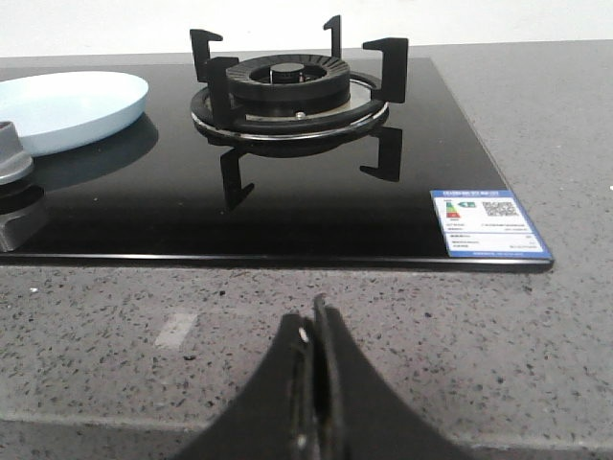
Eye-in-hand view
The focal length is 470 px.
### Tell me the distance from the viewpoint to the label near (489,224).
24.5 centimeters.

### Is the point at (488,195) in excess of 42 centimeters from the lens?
No.

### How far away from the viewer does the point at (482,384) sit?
17.0 centimeters.

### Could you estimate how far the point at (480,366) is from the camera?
17.7 centimeters.

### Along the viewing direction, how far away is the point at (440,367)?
17.7 centimeters.

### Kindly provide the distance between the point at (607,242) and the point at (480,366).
11.7 centimeters.

